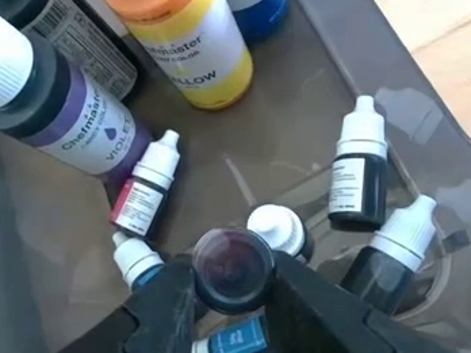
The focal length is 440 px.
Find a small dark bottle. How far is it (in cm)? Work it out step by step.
Location: (359, 167)
Opposite edges: (356, 231), (360, 97)
Size in pixels = sqrt((360 - 356)^2 + (231 - 97)^2) = 134 px
True size ≈ 5.1 cm
Depth = focal length * true size / size in pixels = 440 * 5.1 / 134 = 16.7 cm
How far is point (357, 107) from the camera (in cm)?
16.6
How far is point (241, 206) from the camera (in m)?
0.190
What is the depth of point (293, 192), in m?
0.183
